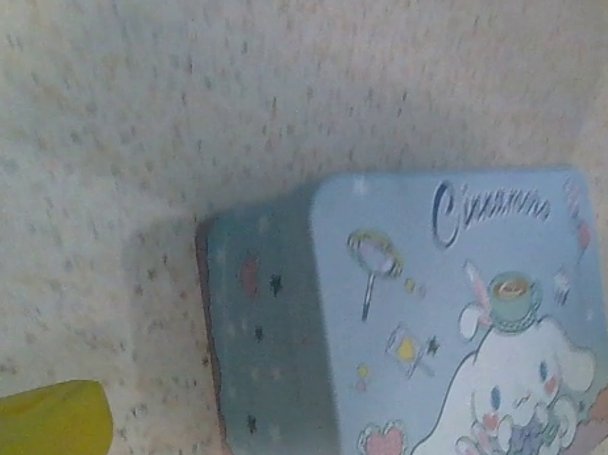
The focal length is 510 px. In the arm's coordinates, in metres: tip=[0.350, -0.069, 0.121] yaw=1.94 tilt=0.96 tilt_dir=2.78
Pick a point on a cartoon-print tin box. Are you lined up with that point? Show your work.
Cartoon-print tin box: at (413, 376)
Where the gripper would land if lowered straight down: (135, 365)
Offset right in the picture ≈ 0.055 m
Offset up in the picture ≈ -0.001 m
Picture right, in the arm's axes = (cos(yaw), sin(yaw)) = (cos(1.94), sin(1.94)) = (-0.361, 0.933)
Picture up, in the arm's axes = (-sin(yaw), cos(yaw)) = (-0.933, -0.361)
Move = offset right × picture right + offset up × picture up = 0.055 × (-0.361, 0.933) + (-0.001) × (-0.933, -0.361) = (-0.019, 0.052) m
Goal = tip + move = (0.350, -0.069) + (-0.019, 0.052) = (0.331, -0.017) m
Distance to move = √((-0.019)² + 0.052²) = 0.055 m
Lined up (within 0.02 m)? 0.055 ≥ 0.02, so no
